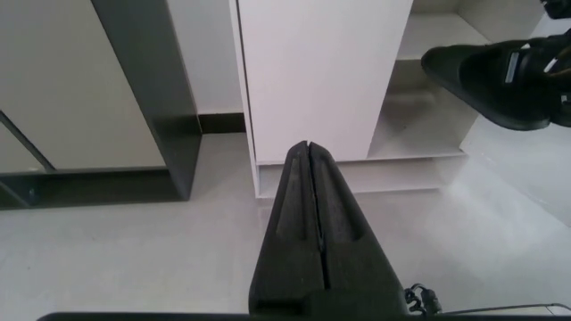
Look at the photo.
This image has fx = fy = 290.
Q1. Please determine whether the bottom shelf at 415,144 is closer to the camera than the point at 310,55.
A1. No

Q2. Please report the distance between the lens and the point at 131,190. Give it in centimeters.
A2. 65.7

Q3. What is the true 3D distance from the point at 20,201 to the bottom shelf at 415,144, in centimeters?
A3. 85.5

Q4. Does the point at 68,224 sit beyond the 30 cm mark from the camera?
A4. Yes

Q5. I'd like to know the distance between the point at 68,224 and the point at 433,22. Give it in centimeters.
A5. 87.5

